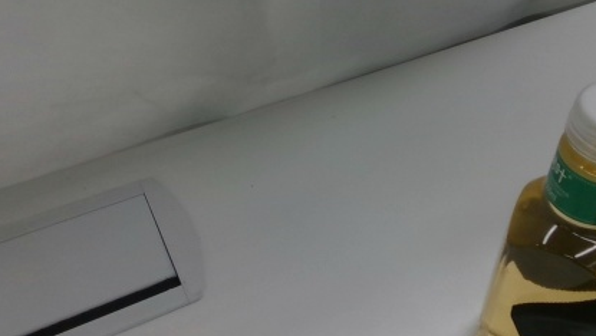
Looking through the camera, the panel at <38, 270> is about forty-seven centimetres away.
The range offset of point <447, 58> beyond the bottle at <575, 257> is thirty centimetres.
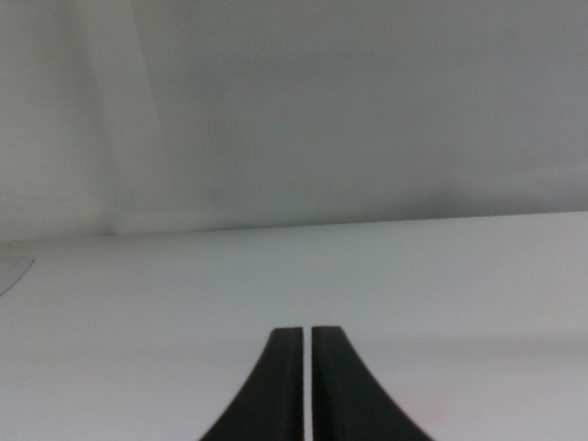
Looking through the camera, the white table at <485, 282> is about forty-seven centimetres away.
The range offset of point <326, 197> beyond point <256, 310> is twelve centimetres.
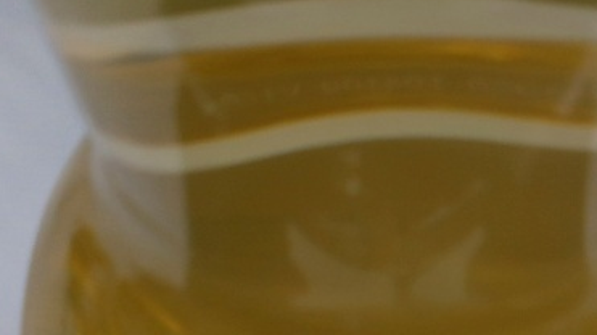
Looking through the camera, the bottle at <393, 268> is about twenty-one centimetres away.
